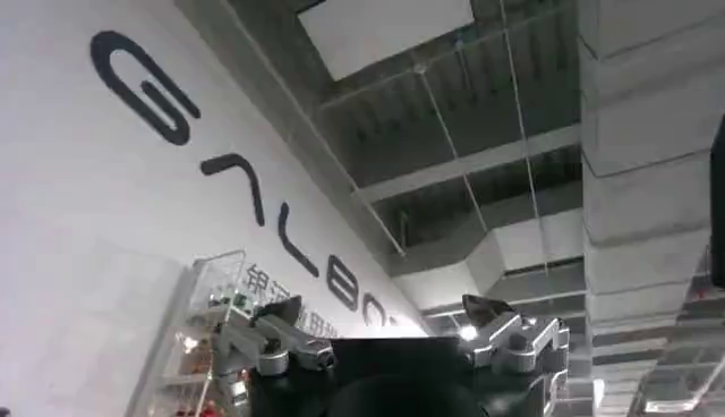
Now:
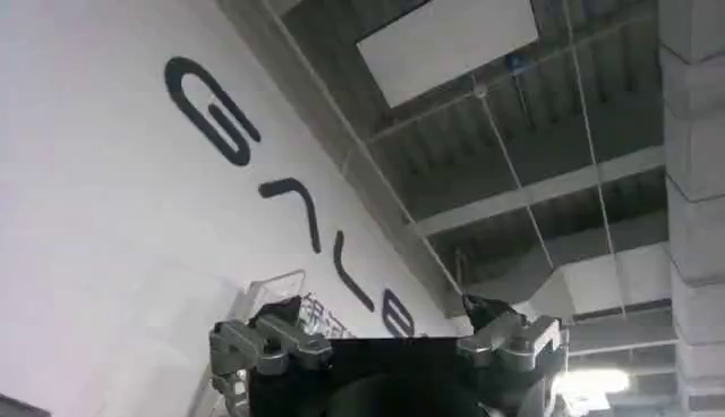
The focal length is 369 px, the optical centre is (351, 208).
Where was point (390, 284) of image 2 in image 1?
[334, 251]
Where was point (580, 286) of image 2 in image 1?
[510, 246]
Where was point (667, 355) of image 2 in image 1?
[579, 302]
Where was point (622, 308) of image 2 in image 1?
[545, 265]
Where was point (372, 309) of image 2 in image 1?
[316, 275]
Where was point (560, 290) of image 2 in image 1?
[492, 250]
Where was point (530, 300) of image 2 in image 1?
[466, 259]
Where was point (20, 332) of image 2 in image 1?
out of view
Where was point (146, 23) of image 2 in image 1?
out of view
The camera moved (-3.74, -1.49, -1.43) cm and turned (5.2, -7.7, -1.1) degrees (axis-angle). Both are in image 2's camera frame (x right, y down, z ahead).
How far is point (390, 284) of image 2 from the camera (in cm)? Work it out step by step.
Same point in image 1: (334, 251)
Lens distortion: small
With the camera's turn undone = (334, 251) rotated by (-5.2, 7.7, 1.1) degrees = (383, 286)
Parallax in x = 383 - 390 = -7 px, too small to triangulate
Depth by eye ≈ 142.8 cm
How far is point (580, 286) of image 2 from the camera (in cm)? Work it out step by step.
Same point in image 1: (510, 246)
Lens distortion: small
With the camera's turn undone = (510, 246) rotated by (-5.2, 7.7, 1.1) degrees = (575, 288)
Parallax in x = 575 - 580 = -5 px, too small to triangulate
Depth by eye ≈ 194.0 cm
